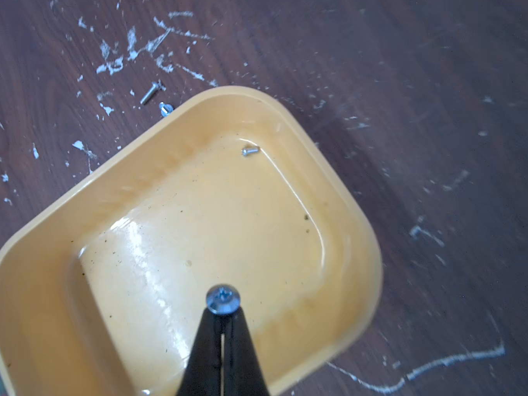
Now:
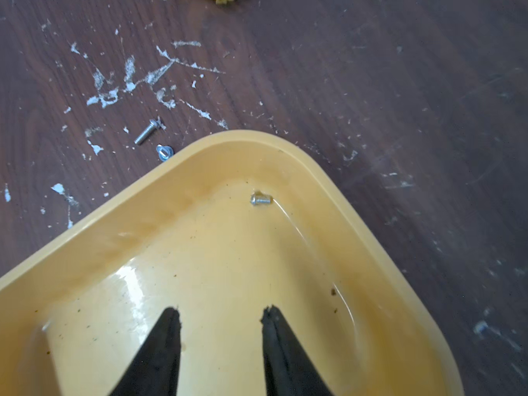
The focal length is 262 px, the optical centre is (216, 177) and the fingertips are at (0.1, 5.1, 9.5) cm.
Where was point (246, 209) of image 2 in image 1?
[238, 157]
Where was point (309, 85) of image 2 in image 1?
[286, 46]
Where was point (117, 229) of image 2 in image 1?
[131, 173]
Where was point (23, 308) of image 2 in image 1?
[62, 238]
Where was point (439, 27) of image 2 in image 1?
out of view
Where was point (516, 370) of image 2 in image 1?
[439, 259]
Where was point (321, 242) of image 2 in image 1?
[298, 179]
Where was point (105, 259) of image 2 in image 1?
[124, 199]
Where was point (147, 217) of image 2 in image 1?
[156, 163]
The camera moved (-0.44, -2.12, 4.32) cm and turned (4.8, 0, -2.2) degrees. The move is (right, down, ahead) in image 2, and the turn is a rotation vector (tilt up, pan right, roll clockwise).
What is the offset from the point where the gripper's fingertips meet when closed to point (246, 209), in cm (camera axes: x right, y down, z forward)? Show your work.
Match in image 1: (238, 157)
Lens distortion: small, but non-square pixels can throw off triangulation
Depth by eye ≈ 18.6 cm
Right of the camera ≈ 2.1 cm
Down from the camera ≈ 2.1 cm
From the fingertips = (right, down, depth) − fingertips = (2.1, 2.1, 18.6) − (0.1, 5.1, 9.5) = (2.0, -3.0, 9.1) cm
Between the fingers? no
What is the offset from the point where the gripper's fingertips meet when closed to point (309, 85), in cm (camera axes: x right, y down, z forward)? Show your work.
Match in image 1: (286, 46)
Lens distortion: small
Corrected for the turn = (286, 46) rotated by (-4.8, 0, 2.2) degrees = (288, 75)
Shift in x = 288 − 309 = -21 px
Pixels from centre = 288 − 216 = 72 px
Depth = (focal length × move right − pixels from centre × move ahead) ÷ shift = (262 × (-0.44) − 72 × 4.32) ÷ (-21) = (-115.28 − 311.04) ÷ (-21) = -426.32 ÷ (-21) = 20.3 cm
Right of the camera ≈ 7.2 cm
Down from the camera ≈ -6.7 cm
From the fingertips = (right, down, depth) − fingertips = (7.2, -6.7, 20.3) − (0.1, 5.1, 9.5) = (7.1, -11.8, 10.8) cm
Between the fingers? no
